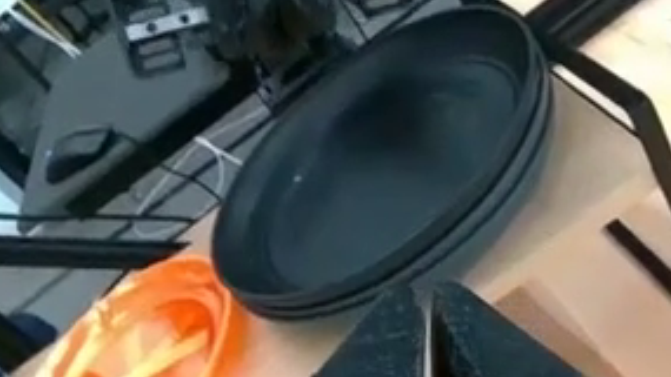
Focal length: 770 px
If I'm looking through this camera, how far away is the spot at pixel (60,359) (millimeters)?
469 mm
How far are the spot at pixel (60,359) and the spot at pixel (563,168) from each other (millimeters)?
319 mm
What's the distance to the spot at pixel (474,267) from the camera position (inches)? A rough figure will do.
13 in
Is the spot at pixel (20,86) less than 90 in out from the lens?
no
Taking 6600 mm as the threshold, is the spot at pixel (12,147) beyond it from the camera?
no
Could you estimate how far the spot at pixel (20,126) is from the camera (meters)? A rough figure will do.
3.49 m
